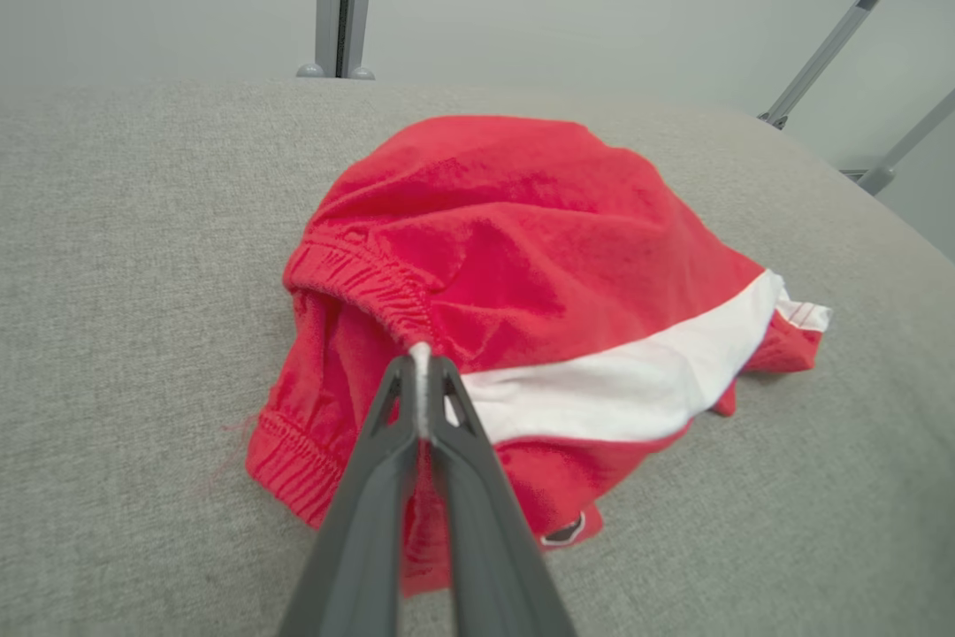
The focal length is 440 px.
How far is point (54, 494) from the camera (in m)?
0.118
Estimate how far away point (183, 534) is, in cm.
12.0
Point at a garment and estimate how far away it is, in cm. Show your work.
Location: (538, 265)
Endpoints: (317, 210), (632, 469)
Size in the image = sqrt((632 - 317)^2 + (469 - 210)^2) = 408 px
Real size: about 12.2 cm
Distance = focal length * real size / size in the image = 440 * 12.2 / 408 = 13.2 cm
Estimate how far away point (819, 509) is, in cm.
18.2
